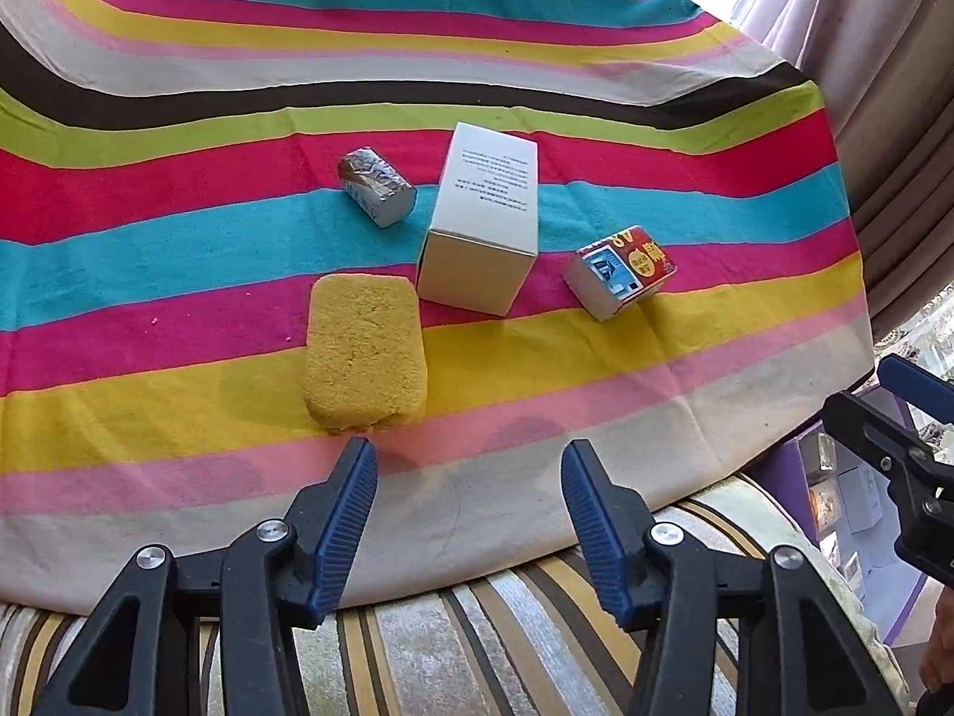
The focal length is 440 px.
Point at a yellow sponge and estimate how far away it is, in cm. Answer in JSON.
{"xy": [366, 366], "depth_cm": 16.8}
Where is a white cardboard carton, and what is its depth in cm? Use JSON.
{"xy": [480, 248], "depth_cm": 19.0}
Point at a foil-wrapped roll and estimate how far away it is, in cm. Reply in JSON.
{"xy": [374, 183], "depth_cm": 22.9}
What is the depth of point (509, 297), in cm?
21.7
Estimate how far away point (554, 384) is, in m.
0.219
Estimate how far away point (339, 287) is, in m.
0.184
